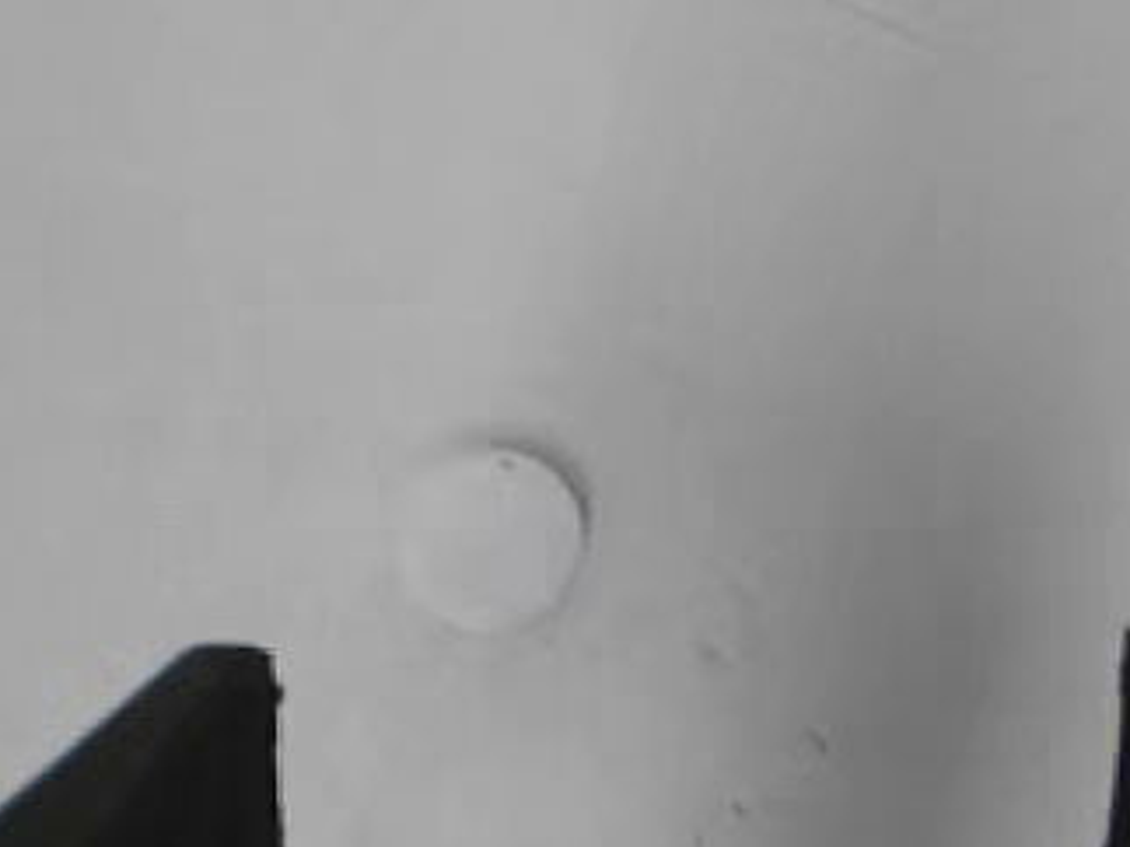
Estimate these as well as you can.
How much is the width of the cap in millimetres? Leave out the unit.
40
